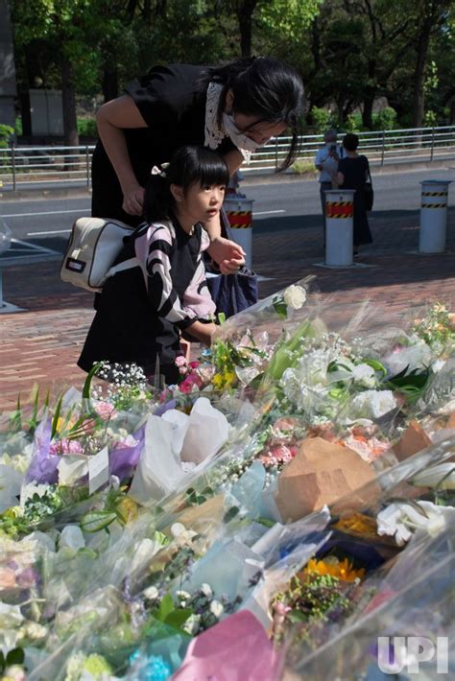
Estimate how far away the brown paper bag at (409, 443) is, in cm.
196.2
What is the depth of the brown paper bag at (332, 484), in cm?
178.6
